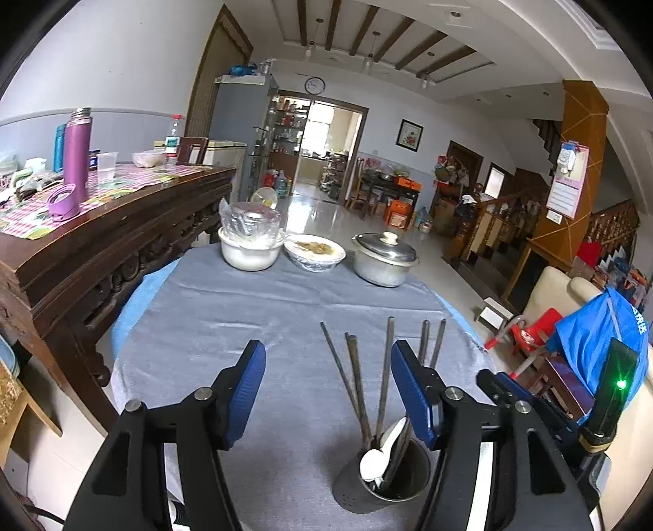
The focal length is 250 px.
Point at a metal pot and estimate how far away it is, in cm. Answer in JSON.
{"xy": [384, 260], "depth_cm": 68.7}
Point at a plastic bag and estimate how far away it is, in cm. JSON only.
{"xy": [250, 224], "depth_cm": 57.9}
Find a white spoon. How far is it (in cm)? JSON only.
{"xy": [375, 461], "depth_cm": 18.0}
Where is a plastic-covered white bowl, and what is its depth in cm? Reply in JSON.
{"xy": [243, 259], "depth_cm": 61.0}
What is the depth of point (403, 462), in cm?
21.1
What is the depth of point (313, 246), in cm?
83.9
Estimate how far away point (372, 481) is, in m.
0.202
